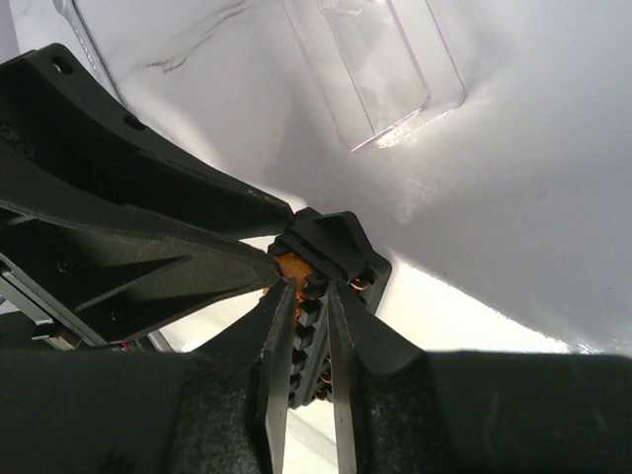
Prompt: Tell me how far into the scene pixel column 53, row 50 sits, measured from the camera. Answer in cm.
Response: 15.5 cm.

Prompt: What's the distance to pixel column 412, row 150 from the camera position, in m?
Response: 0.140 m.

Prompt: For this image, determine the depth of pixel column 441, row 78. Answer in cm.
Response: 12.4 cm.

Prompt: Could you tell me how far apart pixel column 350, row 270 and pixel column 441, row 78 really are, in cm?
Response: 7.6 cm.

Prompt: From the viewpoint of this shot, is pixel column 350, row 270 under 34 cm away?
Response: Yes.

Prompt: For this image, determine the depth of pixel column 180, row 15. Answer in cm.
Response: 21.8 cm.

